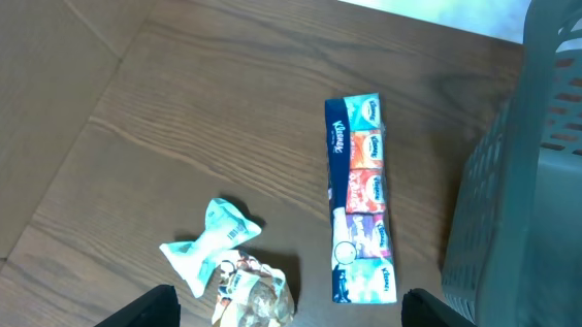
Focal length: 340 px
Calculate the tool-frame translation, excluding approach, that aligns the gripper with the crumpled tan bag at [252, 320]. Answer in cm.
4.7cm left, 26.0cm down
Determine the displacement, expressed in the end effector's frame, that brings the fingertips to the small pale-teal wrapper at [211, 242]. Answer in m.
0.105m left, 0.192m down, 0.295m forward
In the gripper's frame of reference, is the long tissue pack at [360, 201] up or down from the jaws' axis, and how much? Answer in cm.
12.6cm down
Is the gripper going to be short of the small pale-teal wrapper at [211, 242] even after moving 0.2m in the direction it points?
Yes
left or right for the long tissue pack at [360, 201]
Right
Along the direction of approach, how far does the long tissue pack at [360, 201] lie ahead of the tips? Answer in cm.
28.9cm
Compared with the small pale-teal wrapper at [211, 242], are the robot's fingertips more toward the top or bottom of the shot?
Bottom
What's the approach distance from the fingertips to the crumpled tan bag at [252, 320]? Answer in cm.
22.8cm
